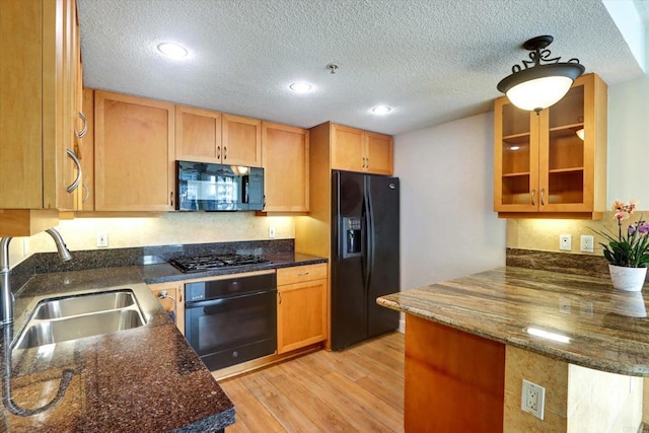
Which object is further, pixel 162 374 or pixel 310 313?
pixel 310 313

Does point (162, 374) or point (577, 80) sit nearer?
point (162, 374)

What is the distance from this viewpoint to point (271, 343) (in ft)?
8.82

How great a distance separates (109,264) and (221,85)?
165 centimetres

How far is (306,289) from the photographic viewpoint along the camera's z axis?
289cm

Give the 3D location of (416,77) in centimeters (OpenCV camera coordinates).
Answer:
(58, -88, 199)

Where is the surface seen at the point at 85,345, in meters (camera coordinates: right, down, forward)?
(-0.82, 0.44, 1.09)

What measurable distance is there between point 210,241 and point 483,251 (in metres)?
2.46

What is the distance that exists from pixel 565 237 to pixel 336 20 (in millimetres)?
2122

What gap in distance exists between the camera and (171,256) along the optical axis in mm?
2740

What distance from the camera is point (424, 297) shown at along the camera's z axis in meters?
1.65

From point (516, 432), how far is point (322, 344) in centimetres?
205

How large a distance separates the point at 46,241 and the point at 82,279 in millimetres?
497

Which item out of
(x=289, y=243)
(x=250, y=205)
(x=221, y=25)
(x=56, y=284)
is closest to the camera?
(x=221, y=25)

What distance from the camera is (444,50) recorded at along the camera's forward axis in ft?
5.40

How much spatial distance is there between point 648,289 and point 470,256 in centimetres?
119

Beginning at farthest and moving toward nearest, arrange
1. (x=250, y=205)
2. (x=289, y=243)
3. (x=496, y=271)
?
(x=289, y=243) → (x=250, y=205) → (x=496, y=271)

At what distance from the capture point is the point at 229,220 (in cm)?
307

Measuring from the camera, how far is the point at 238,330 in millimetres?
2510

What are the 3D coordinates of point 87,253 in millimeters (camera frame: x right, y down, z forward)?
(-1805, 278, 2402)

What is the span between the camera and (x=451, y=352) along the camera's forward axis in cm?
150

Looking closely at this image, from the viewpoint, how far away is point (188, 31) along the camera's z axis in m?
1.47
